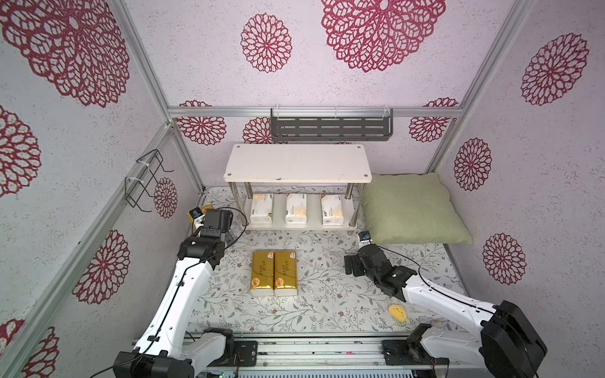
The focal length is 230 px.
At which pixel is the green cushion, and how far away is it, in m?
(400, 209), 0.982 m
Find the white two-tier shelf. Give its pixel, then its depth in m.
(284, 187), 1.249 m
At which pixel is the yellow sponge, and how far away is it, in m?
(399, 312), 0.820 m
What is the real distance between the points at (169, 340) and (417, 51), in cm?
107.0
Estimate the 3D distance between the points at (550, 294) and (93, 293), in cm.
125.3
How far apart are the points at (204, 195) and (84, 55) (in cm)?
71.6
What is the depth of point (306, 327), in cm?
80.9
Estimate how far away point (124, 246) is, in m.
0.752
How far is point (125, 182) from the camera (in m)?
0.733
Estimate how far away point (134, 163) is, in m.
0.790
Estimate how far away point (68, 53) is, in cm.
56.3
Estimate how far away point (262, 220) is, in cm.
99.1
